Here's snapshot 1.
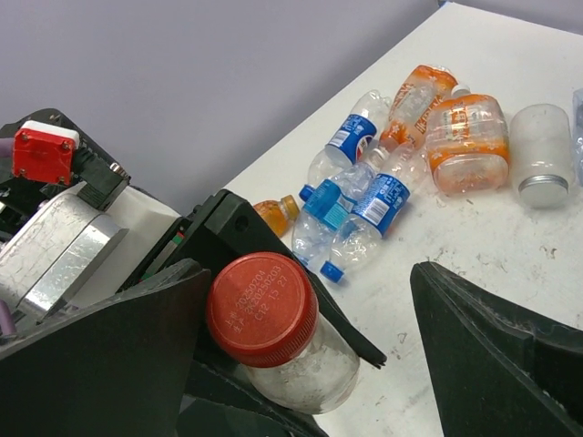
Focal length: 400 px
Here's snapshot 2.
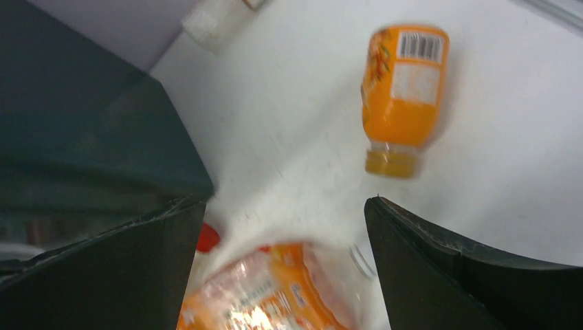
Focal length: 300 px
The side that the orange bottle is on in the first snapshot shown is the right.
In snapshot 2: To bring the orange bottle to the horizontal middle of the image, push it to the left.
